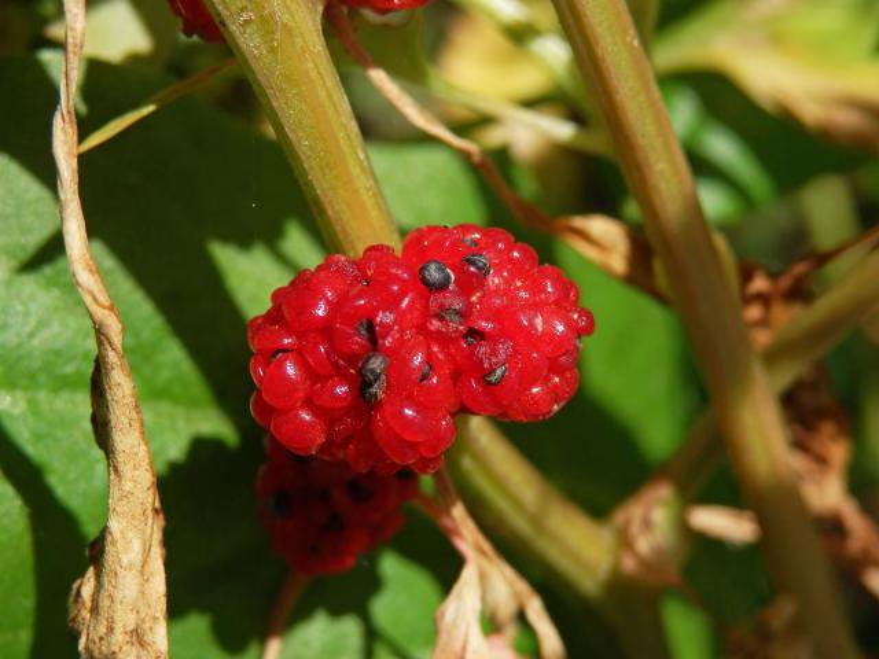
> what depth is pixel (37,564) at
It's roughly 91 mm from the lens.
> Depth to the red fleshy berry segment at pixel (414,346), please.
That's 79 mm.
> what is distance of the dried brown leaf at pixel (572,228) to the camera
About 96 mm from the camera.
